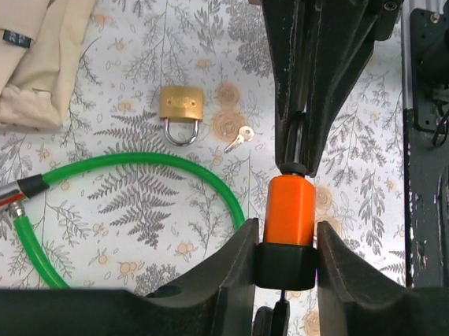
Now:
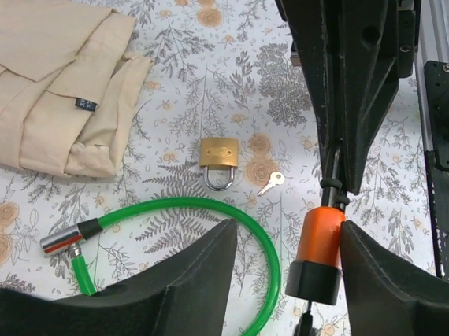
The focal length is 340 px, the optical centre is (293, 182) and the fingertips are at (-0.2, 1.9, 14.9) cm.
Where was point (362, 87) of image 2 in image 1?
[338, 53]
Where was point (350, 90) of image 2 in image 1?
[322, 53]
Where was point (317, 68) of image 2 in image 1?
[283, 18]
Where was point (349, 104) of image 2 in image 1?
[319, 72]
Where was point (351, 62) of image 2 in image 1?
[329, 18]
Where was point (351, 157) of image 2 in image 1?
[314, 138]
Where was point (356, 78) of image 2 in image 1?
[332, 40]
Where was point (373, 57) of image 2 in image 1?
[358, 16]
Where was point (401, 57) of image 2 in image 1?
[383, 16]
